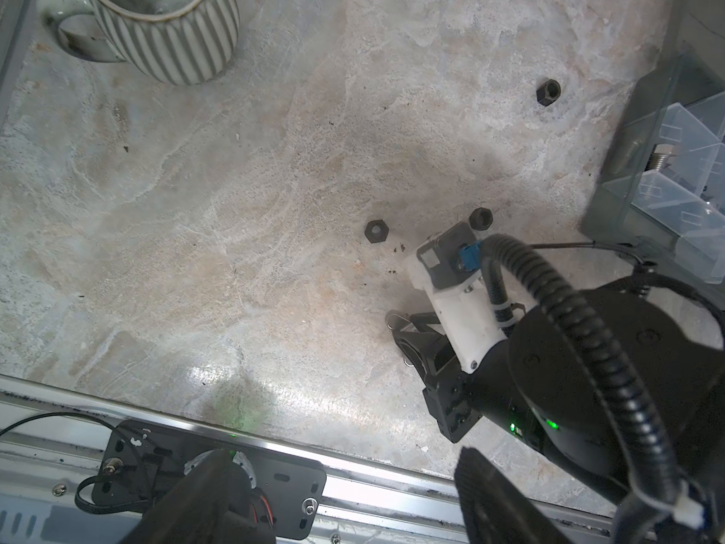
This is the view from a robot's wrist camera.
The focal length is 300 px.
Operator: Find the depth of point <157, 262>. (in centimetres)
Robot: 26.1 cm
Operator: Need the farther of point <623, 133> and the ribbed mug near <170, 33> from the camera.
Robot: point <623, 133>
Operator: What's the 3D distance point <444, 68> to the ribbed mug near <170, 33>? (in centimetres)
Robot: 25.0 cm
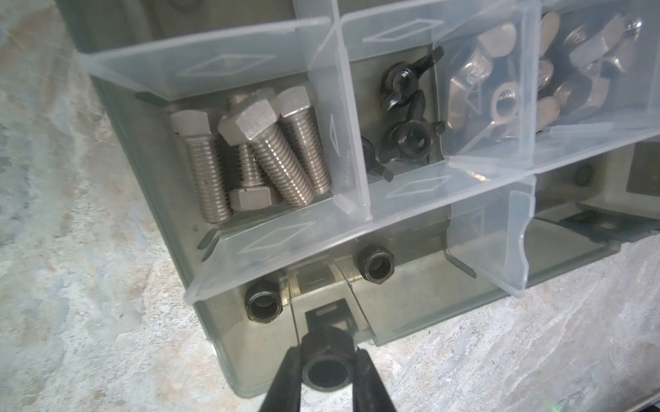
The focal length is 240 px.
Operator: Find the depth of point <403, 62>. (in centimetres)
Robot: 13.8 cm
Operator: Need the farther of point <462, 11> and point <344, 374> from the camera.
Robot: point <462, 11>
Operator: What's the 3D distance point <462, 11> to point <344, 374>? (in centimetres)
Robot: 14.5 cm
